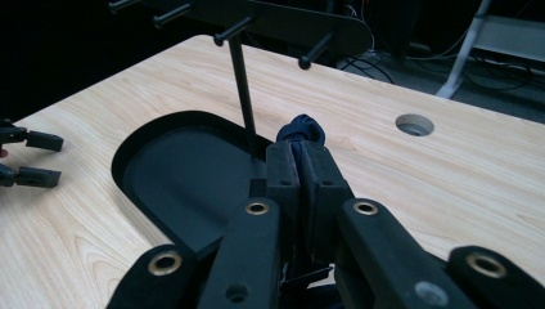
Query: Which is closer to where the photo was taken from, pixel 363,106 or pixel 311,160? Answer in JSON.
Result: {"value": "pixel 311,160"}
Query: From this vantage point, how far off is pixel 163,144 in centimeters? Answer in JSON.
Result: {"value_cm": 39.4}
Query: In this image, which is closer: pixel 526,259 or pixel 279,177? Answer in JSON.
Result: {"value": "pixel 279,177"}
